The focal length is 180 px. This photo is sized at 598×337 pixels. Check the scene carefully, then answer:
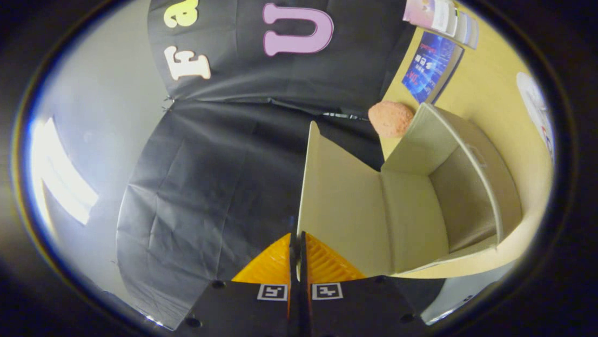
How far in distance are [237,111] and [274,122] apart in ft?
0.733

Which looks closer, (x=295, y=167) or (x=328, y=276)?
(x=328, y=276)

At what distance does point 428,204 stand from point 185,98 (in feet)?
4.318

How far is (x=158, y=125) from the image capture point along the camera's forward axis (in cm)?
77.3

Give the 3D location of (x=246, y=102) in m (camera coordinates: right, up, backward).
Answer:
(-0.297, 0.423, -0.900)

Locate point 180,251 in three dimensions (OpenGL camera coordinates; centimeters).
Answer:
(-46.7, -37.4, -50.7)

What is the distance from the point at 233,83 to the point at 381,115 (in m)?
0.751

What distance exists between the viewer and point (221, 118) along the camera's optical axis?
2.730ft

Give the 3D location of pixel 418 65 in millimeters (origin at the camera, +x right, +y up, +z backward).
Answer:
(368, 362, -360)

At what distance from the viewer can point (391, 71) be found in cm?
62.7

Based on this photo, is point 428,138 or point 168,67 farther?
point 168,67

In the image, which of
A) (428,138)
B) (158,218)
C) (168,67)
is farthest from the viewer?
(168,67)

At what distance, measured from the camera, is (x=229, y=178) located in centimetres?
68.5

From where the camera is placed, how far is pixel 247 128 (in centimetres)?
82.2

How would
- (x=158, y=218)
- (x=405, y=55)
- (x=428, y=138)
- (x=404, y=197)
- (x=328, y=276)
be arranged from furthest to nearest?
(x=158, y=218), (x=405, y=55), (x=404, y=197), (x=428, y=138), (x=328, y=276)

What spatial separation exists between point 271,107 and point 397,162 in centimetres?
74.8

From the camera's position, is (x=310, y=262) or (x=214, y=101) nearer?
(x=310, y=262)

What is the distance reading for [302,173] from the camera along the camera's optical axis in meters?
0.737

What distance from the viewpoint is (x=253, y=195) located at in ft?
2.191

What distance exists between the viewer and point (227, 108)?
871mm

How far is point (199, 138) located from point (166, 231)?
20.54 inches

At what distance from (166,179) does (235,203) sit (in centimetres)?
36.6

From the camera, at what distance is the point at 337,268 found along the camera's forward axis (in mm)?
88
